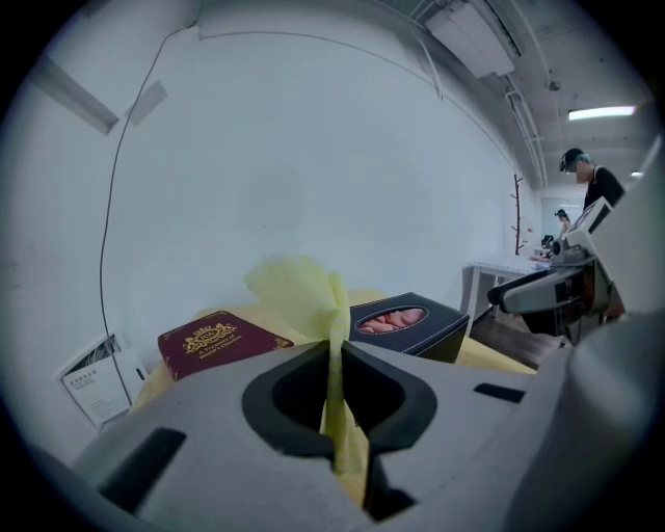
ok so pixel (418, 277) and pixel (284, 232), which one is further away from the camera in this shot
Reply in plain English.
Looking at pixel (418, 277) and pixel (284, 232), the one further back is pixel (418, 277).
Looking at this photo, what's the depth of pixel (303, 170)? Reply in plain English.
Pixel (303, 170) is at a depth of 520 mm.
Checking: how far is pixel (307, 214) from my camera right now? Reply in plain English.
Measured from the camera, pixel (307, 214) is 547 mm away.
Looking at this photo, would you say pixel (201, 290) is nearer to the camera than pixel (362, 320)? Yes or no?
no
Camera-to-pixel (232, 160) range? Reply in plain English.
The z-distance from the camera to pixel (232, 160) is 430 mm.
